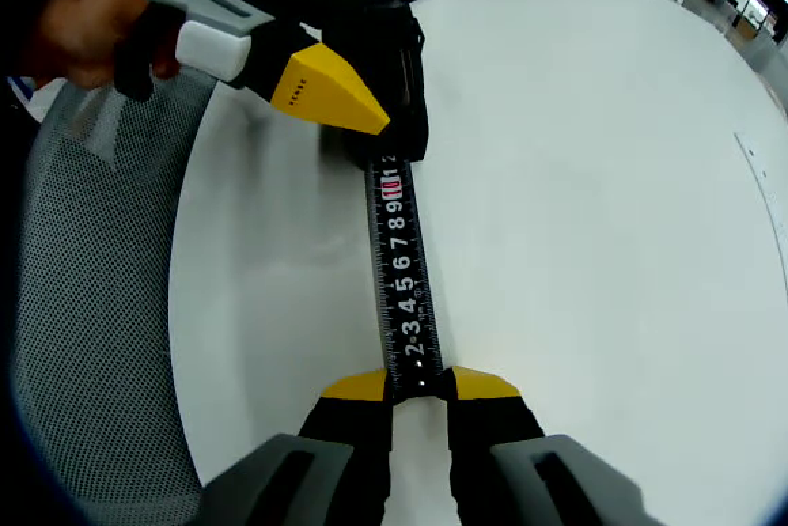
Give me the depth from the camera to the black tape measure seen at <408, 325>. Depth: 4.6 inches.
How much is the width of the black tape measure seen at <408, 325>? 0.9 inches or so.
